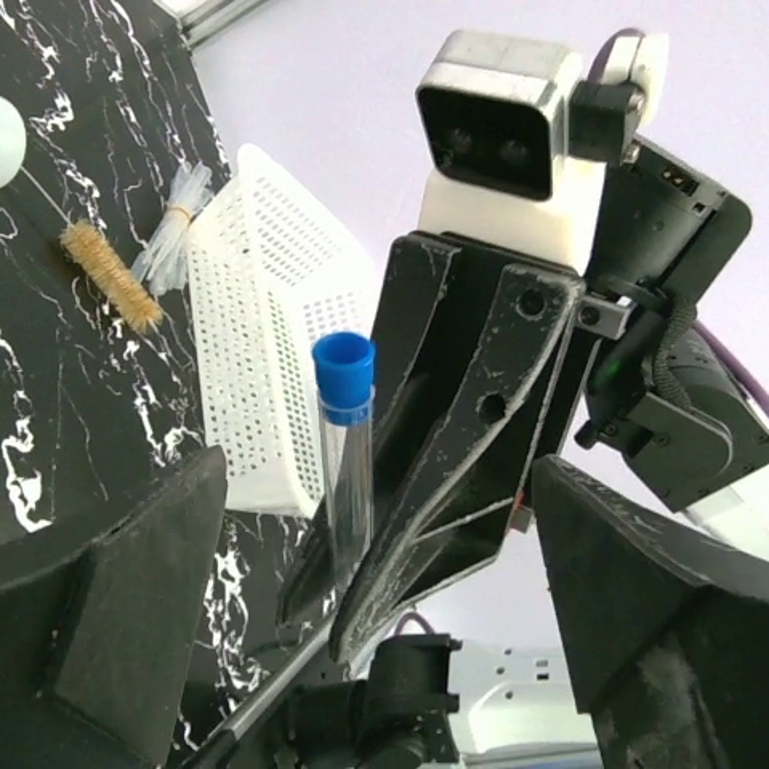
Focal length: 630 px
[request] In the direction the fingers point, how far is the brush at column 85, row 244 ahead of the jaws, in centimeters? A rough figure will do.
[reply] About 29cm
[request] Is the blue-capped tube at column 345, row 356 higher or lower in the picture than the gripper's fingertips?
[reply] Higher
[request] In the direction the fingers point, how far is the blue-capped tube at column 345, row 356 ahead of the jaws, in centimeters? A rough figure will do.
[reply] About 1cm
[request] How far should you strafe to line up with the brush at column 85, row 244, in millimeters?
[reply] Left by 219mm
